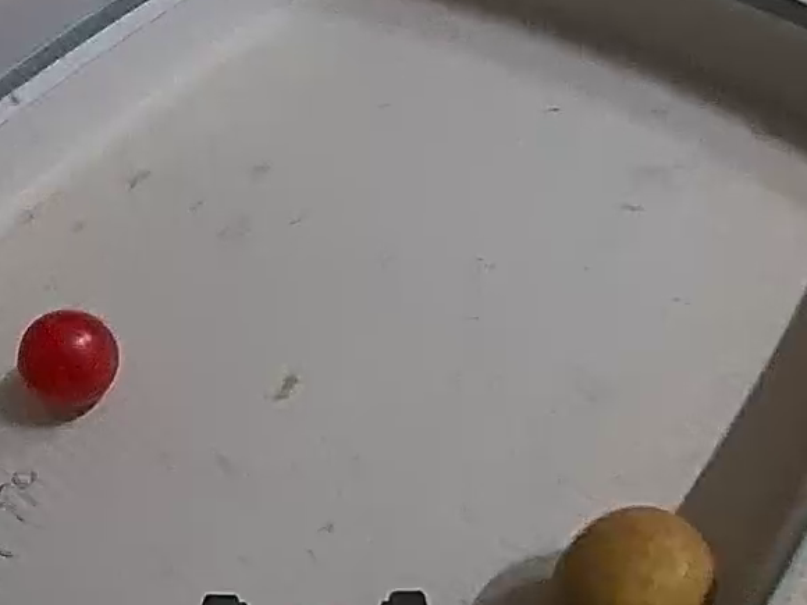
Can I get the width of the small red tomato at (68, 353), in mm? Maybe 20 mm.
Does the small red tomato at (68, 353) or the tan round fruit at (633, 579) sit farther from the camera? Looks like the small red tomato.
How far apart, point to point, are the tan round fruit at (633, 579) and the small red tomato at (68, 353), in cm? I get 10.9 cm.
